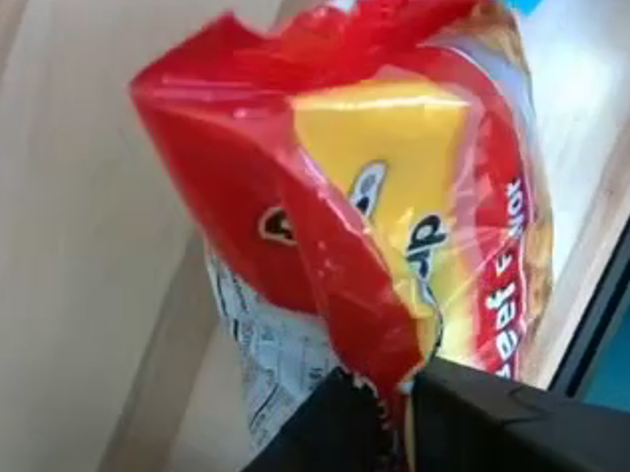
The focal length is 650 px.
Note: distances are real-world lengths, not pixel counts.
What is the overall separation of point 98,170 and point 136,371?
4.4cm

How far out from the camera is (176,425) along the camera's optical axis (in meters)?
0.15

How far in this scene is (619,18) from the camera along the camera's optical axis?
184mm

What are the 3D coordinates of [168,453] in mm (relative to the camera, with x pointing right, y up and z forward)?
(-34, -50, 147)

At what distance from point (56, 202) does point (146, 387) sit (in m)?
0.04

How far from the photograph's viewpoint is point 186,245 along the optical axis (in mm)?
134

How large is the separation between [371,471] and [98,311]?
7.9cm

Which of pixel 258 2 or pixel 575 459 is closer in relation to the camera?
pixel 575 459

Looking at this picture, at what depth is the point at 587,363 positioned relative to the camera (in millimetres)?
226

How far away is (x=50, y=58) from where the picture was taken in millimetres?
112

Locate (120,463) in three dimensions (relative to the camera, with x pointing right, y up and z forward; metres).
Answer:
(-0.043, -0.051, 0.141)

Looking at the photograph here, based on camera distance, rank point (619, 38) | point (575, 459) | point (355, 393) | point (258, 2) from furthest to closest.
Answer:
point (619, 38), point (258, 2), point (355, 393), point (575, 459)

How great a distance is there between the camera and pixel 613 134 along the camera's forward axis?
0.650 feet

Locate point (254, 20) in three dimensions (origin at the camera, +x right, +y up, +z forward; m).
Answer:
(-0.012, 0.042, 0.128)

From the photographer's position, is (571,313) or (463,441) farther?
(571,313)

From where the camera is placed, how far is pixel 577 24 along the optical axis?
0.18 m

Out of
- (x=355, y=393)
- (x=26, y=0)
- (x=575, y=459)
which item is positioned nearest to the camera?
(x=575, y=459)

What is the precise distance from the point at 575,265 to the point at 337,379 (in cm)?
14.3

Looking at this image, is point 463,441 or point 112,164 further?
point 112,164

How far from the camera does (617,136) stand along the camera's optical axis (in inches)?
7.86

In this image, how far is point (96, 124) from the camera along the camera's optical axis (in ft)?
0.39

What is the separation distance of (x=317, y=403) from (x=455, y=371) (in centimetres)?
1.9

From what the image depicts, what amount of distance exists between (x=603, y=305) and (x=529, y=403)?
0.552ft
